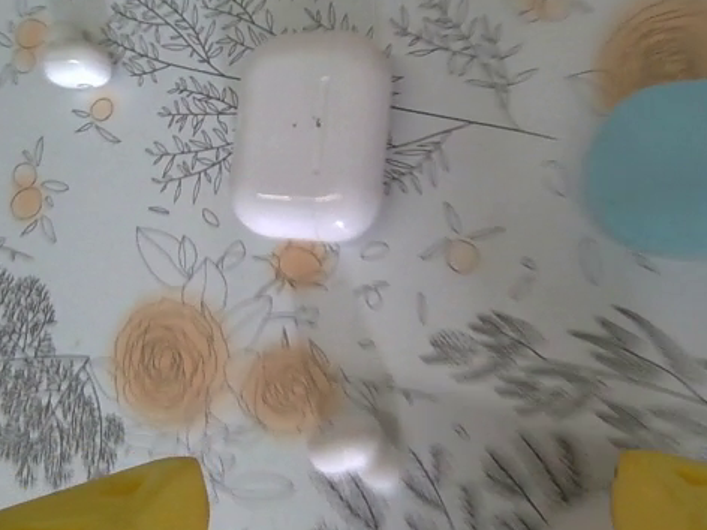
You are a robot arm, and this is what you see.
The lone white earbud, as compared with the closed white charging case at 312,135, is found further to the left in the image.
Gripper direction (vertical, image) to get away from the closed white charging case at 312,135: down.
